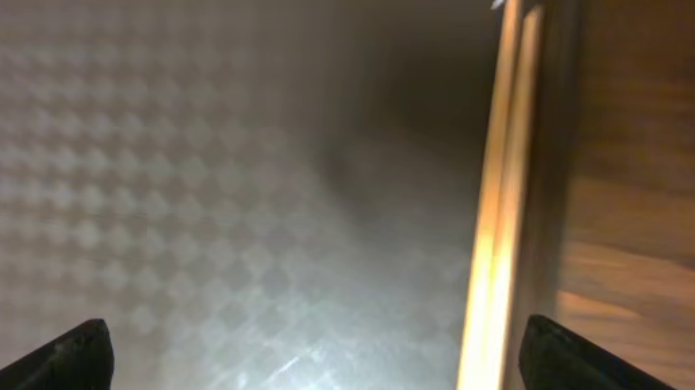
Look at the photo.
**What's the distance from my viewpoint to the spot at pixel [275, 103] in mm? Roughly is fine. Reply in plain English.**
The spot at pixel [275, 103] lies at roughly 189 mm from the camera.

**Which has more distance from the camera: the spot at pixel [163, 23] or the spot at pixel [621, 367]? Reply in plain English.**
Between the spot at pixel [621, 367] and the spot at pixel [163, 23], the greater distance from the camera belongs to the spot at pixel [163, 23].

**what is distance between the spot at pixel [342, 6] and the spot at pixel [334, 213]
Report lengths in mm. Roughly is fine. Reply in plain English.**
Straight-line distance, the spot at pixel [342, 6] to the spot at pixel [334, 213]: 88 mm.

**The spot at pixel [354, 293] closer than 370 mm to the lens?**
yes

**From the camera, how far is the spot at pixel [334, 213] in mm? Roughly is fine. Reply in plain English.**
The depth of the spot at pixel [334, 213] is 184 mm.

